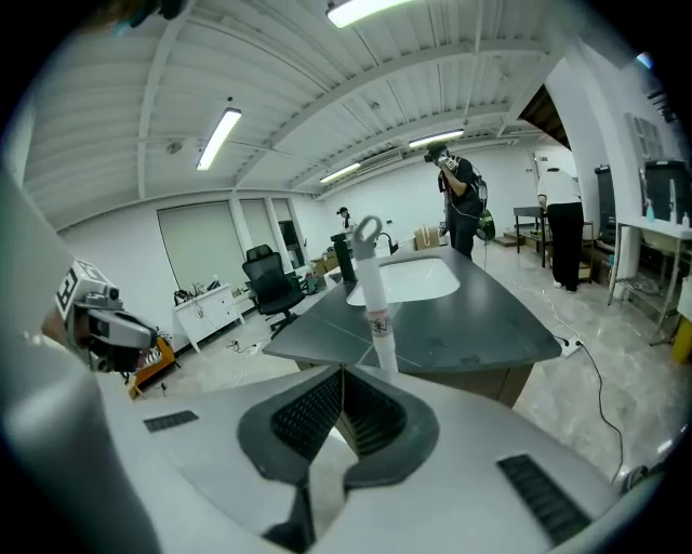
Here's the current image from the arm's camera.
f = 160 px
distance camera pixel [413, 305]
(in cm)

roughly 31.8 cm

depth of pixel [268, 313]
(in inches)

roughly 66.4 in

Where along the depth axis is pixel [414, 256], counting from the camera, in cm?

roughly 74.9 cm

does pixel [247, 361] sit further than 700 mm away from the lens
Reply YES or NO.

YES

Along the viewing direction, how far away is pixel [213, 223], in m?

roughly 2.639 m

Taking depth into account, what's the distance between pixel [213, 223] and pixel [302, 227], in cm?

roughly 231.2 cm

